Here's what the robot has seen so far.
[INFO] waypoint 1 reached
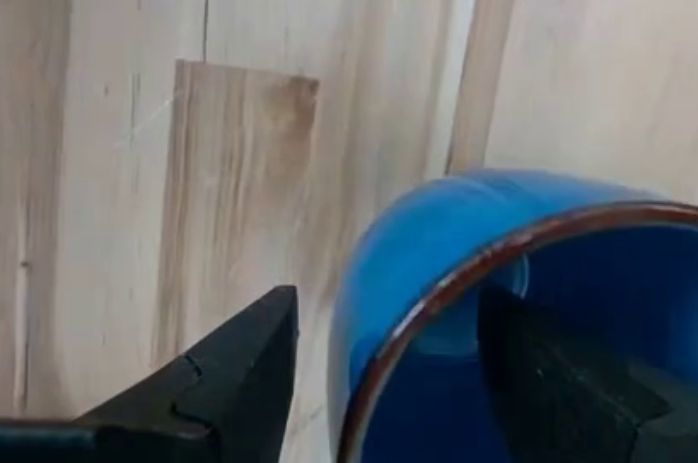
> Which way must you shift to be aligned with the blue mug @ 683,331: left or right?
Right.
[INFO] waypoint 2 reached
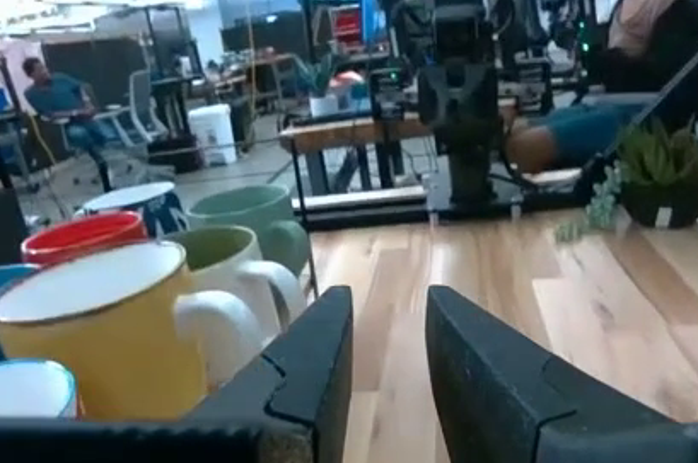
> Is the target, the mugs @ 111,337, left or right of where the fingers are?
Left.
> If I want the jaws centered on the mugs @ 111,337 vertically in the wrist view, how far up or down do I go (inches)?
Down 3.1 inches.
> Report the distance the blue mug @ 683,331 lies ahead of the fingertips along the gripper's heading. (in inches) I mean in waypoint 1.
0.2 inches.
